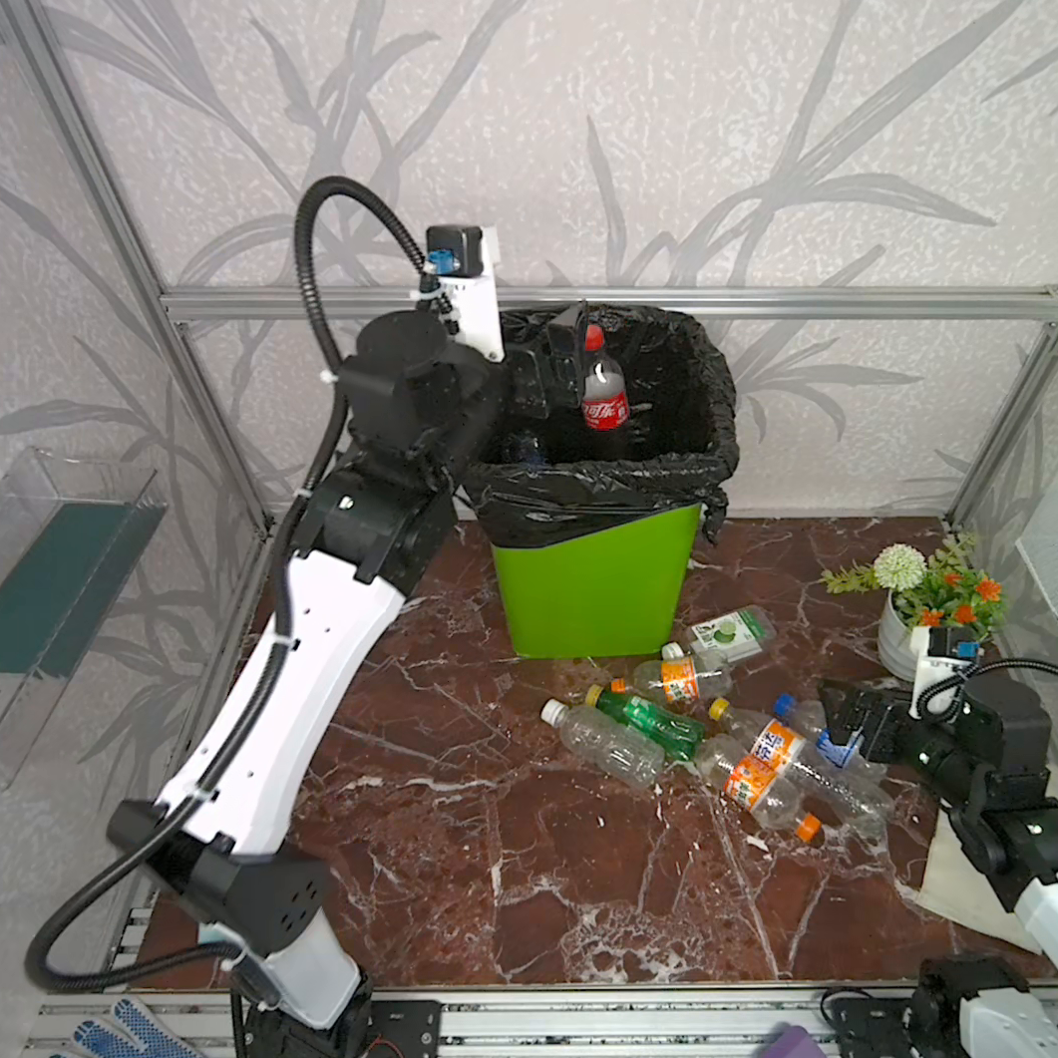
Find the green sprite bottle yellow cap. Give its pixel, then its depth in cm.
(678, 734), 91.6 cm
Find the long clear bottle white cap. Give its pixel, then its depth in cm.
(593, 734), 92.1 cm
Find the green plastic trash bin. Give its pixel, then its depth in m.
(612, 587), 0.945 m
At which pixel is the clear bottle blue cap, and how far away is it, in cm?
(810, 757), 91.5 cm
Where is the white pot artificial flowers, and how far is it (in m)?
(943, 589), 0.958 m
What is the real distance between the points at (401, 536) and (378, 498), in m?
0.030
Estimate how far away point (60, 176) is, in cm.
81.2
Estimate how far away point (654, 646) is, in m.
1.052
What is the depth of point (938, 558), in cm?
97.5
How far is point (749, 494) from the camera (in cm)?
125.7
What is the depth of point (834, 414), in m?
1.148
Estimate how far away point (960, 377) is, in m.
1.094
